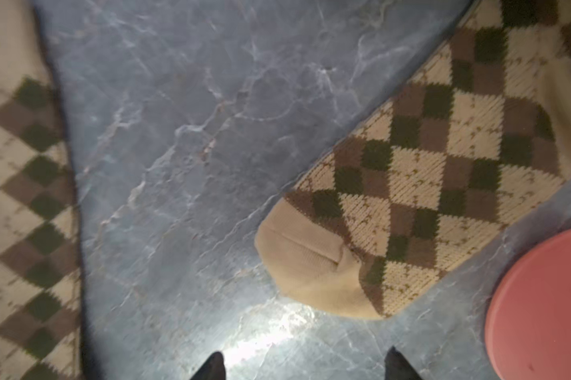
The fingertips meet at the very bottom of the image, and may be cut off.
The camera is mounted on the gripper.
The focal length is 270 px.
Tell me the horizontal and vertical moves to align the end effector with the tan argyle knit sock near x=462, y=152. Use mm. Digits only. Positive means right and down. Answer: +67, -59
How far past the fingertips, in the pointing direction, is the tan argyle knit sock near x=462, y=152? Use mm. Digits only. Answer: 53
